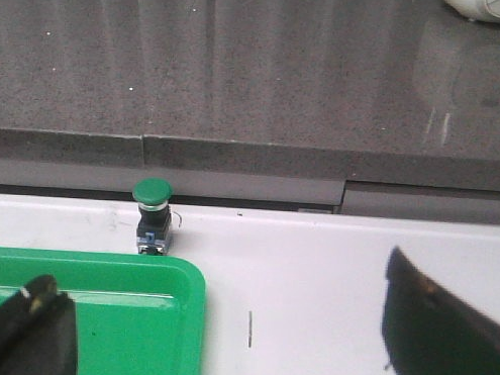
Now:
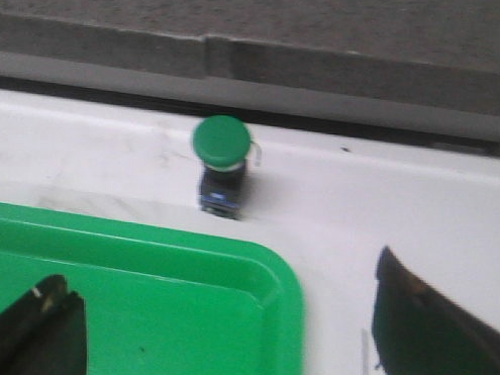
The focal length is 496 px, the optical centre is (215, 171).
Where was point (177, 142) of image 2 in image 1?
[123, 216]
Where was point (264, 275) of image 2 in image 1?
[183, 277]
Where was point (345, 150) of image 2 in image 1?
[240, 214]
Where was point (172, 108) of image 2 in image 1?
[120, 197]
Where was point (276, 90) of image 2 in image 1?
[191, 175]
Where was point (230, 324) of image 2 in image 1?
[161, 317]
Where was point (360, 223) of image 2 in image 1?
[252, 255]
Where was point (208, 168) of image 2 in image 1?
[143, 210]
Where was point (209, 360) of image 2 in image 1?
[146, 339]
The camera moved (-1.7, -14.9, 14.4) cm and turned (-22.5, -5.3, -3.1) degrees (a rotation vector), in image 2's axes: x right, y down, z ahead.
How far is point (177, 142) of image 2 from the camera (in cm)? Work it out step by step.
Same point in image 1: (123, 216)
Lens distortion: small
Without the rotation = (123, 216) rotated by (22.5, 5.3, 3.1) degrees = (170, 13)
Shift in y = 13 - 142 = -129 px
Pixels from centre = 13 - 171 = -158 px
Depth = (focal length * move down - pixels from centre * move ahead) / shift = (496 * (-14.9) - (-158) * 14.4) / (-129) = (-7390.4 - (-2275.2)) / (-129) = -5115.2 / (-129) = 39.7 cm
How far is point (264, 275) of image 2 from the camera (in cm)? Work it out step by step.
Same point in image 1: (183, 277)
Lens distortion: small
Without the rotation = (183, 277) rotated by (22.5, 5.3, 3.1) degrees = (229, 79)
Shift in y = 79 - 275 = -196 px
Pixels from centre = 79 - 171 = -92 px
Depth = (focal length * move down - pixels from centre * move ahead) / shift = (496 * (-14.9) - (-92) * 14.4) / (-196) = (-7390.4 - (-1324.8)) / (-196) = -6065.6 / (-196) = 30.9 cm
